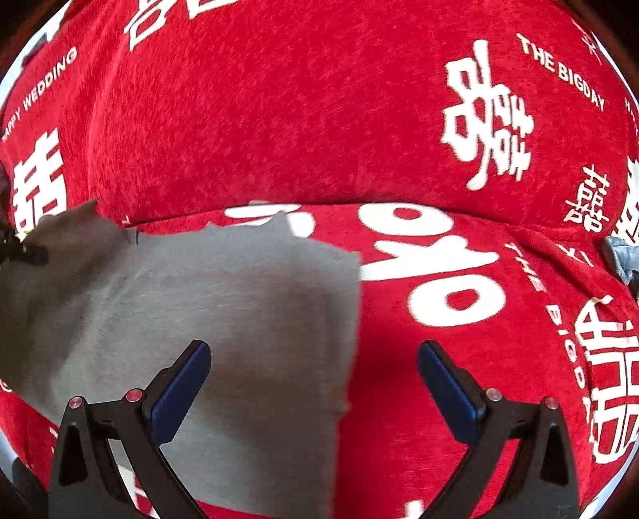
(1) Does the red cloth at <319, 120> fall at a range of less than 6.6 inches from the camera?
Solution: No
(2) Distance from the red cloth at <319, 120> to the garment at <223, 311>?
Solution: Roughly 8.4 inches
(3) How far from the spot at <426, 424> is the spot at <394, 313>?
Solution: Roughly 3.9 inches
